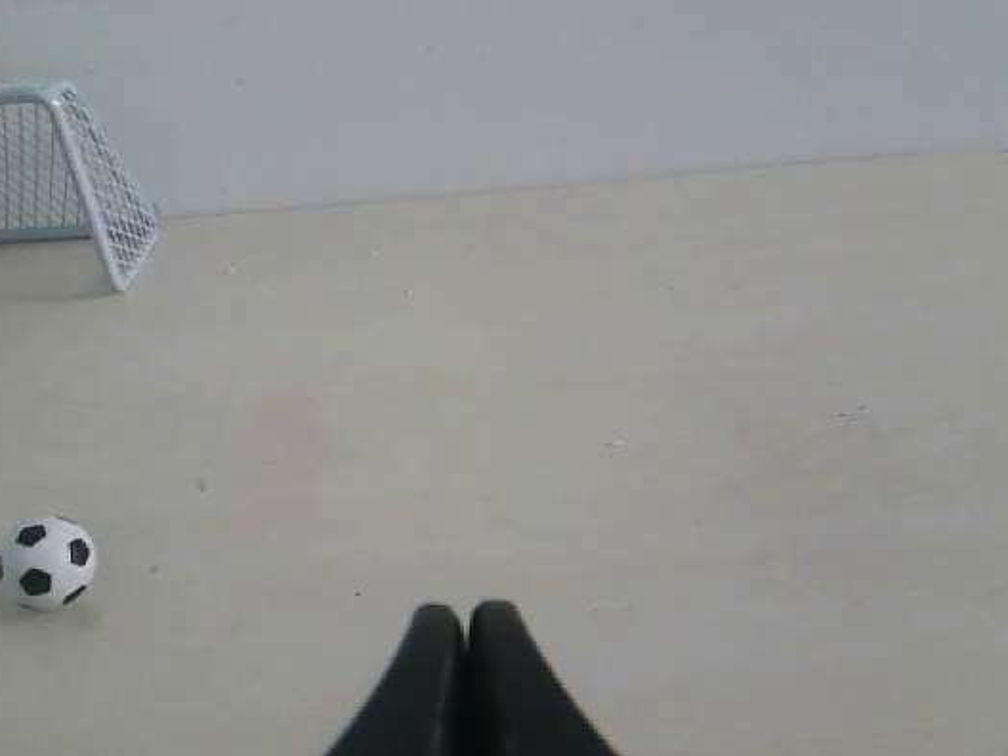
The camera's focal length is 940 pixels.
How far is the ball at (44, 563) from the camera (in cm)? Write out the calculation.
Real size ~ 3.5 cm
Endpoints: (44, 518), (44, 609)
Size in the image = 609 - 518 = 91 px
Distance from the camera = focal length * real size / size in the image = 940 * 3.5 / 91 = 36.2 cm
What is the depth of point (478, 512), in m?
0.399
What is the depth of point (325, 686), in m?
0.332
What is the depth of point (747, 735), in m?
0.304
